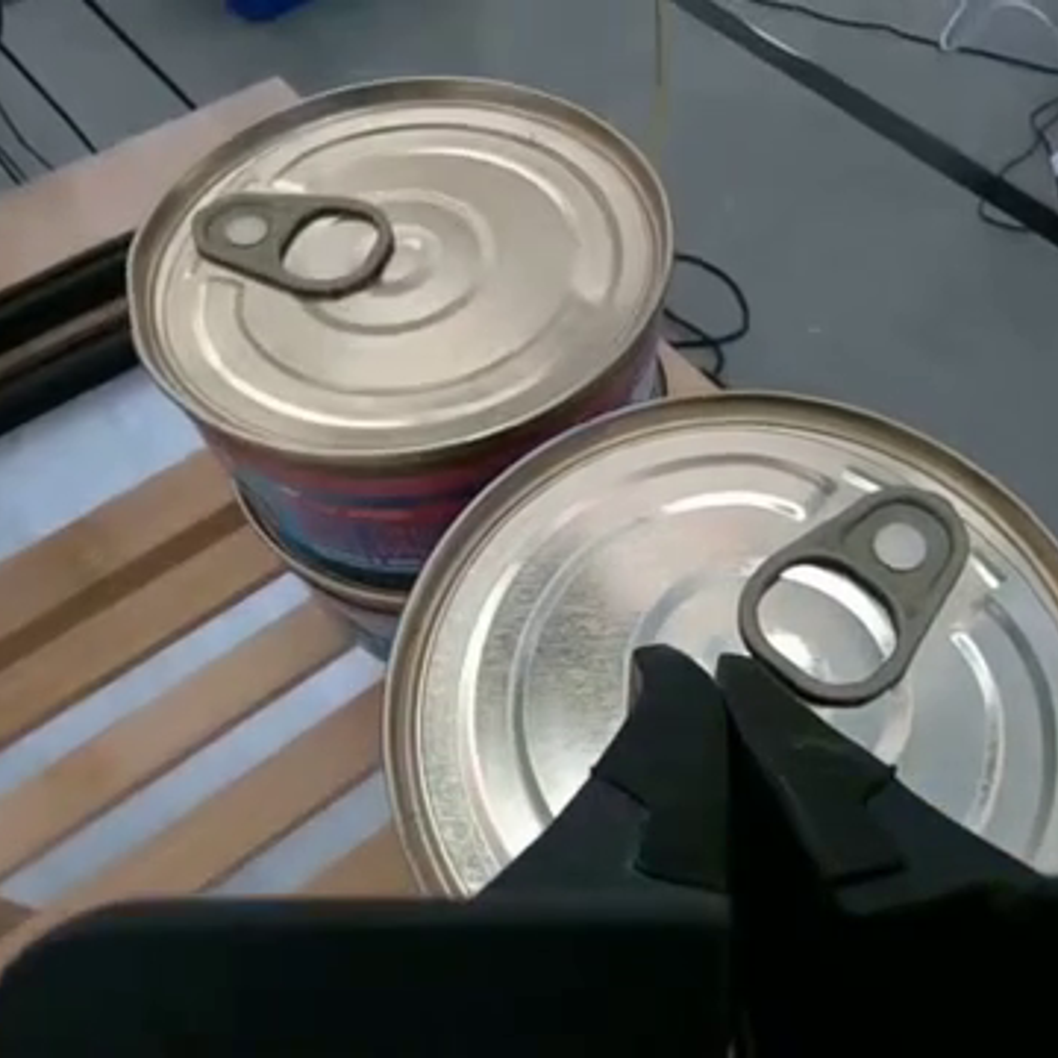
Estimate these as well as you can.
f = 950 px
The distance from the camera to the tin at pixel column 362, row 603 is 0.17 metres.
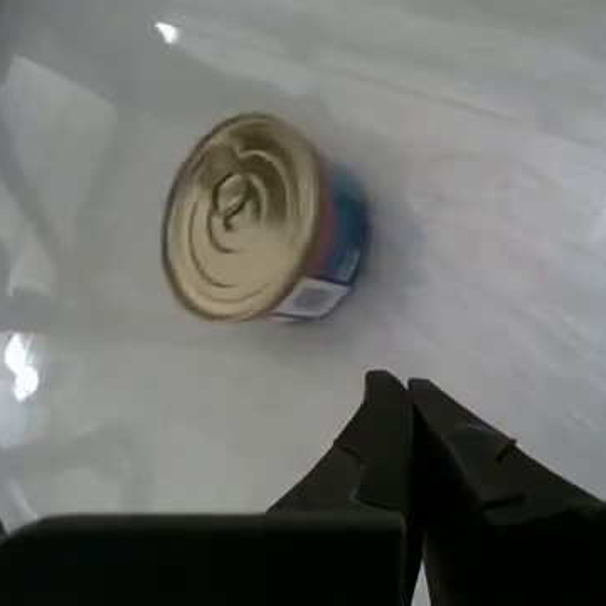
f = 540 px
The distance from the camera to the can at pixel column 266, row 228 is 0.22 metres.
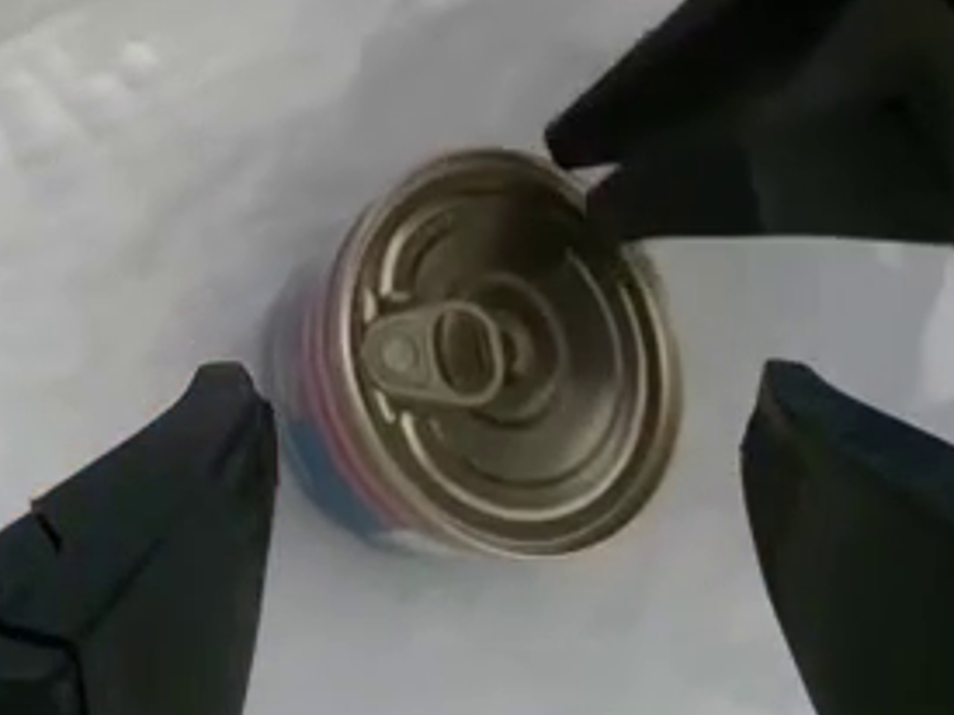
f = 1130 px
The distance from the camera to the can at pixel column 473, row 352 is 0.23 metres.
